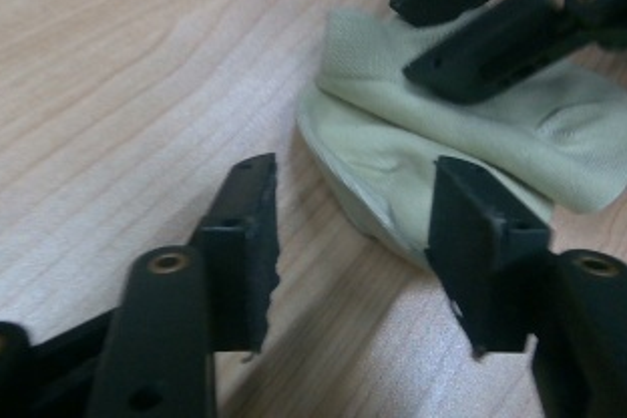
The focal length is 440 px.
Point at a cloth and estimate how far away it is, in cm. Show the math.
Position in the image: (553, 135)
Edges: (318, 77), (591, 211)
Size in the image = sqrt((591 - 318)^2 + (211 - 77)^2) = 304 px
Actual size: about 8.4 cm
Depth = focal length * actual size / size in the image = 440 * 8.4 / 304 = 12.2 cm
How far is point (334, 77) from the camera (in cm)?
12.2
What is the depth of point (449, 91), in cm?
12.0
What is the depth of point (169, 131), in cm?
12.0
